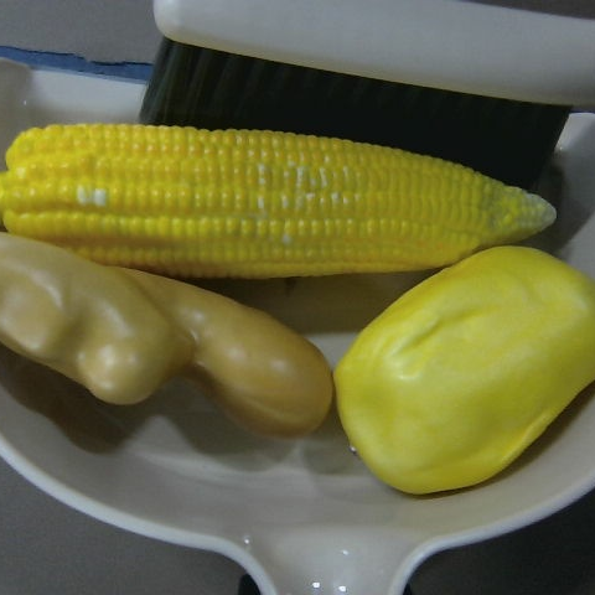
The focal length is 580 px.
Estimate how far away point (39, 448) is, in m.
0.15
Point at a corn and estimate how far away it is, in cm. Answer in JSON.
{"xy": [177, 201], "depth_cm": 16.2}
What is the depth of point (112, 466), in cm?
16.2
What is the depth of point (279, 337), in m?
0.17
